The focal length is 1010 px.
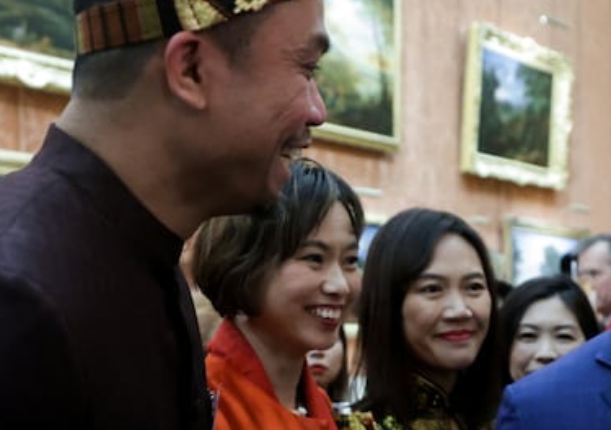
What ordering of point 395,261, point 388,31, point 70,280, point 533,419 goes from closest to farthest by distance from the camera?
point 70,280
point 533,419
point 395,261
point 388,31

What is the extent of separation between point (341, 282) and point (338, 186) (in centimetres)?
23

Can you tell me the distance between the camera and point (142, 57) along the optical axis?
124 centimetres

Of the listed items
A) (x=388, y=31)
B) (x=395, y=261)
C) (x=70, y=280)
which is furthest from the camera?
(x=388, y=31)

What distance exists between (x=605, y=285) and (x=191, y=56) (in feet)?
15.6

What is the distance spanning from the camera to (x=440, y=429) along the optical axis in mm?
2760

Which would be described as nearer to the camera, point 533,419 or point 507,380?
point 533,419

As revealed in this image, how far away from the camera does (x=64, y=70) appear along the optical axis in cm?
634

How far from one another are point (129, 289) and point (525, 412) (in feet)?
3.31

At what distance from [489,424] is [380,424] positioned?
18.2 inches

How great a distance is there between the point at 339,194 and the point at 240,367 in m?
0.47

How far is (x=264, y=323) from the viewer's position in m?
2.20

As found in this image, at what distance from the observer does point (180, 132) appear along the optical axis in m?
1.26

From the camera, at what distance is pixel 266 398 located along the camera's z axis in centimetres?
210

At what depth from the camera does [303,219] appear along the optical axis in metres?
2.24

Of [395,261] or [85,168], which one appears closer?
[85,168]

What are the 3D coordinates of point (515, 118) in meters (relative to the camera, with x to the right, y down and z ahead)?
(2.15, -0.98, 10.30)

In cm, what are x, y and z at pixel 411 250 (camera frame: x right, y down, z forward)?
(31, 10, 294)

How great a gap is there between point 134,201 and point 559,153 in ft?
32.9

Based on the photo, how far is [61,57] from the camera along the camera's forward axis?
6.34 m

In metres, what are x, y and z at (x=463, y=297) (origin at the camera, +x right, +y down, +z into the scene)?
(0.46, 0.24, 2.88)

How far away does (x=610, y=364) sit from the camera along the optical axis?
198 cm
